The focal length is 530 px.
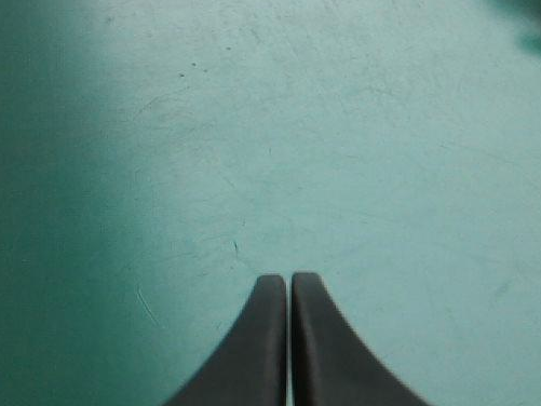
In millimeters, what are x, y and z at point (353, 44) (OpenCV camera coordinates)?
(63, -120, 397)

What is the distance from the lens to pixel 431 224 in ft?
1.017

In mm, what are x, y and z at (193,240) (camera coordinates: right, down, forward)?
(-42, 20, 298)

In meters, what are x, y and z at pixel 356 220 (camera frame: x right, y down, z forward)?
(0.050, 0.010, 0.309)

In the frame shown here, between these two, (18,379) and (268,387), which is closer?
(268,387)

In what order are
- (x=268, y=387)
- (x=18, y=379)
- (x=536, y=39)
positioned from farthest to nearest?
(x=536, y=39), (x=18, y=379), (x=268, y=387)

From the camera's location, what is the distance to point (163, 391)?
25.4 cm

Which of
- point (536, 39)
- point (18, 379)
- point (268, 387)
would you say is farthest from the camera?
point (536, 39)

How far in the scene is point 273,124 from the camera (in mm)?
348

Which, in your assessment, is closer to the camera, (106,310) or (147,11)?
(106,310)

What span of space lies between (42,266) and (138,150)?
8.8 centimetres

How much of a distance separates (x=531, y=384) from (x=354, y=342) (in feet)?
0.710

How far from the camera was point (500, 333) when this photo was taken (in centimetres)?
27.5

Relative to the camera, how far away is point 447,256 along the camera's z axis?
29.9 centimetres

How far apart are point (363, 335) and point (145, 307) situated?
11.1cm

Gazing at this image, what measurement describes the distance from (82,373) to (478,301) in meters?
0.201

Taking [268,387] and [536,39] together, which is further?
[536,39]

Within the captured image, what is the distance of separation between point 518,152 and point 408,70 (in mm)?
96

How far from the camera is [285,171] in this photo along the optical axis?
327 mm

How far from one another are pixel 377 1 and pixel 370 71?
3.39 inches

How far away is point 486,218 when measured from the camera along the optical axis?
314 millimetres

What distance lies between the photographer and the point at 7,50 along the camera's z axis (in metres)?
0.377

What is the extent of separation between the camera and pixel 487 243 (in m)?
0.304
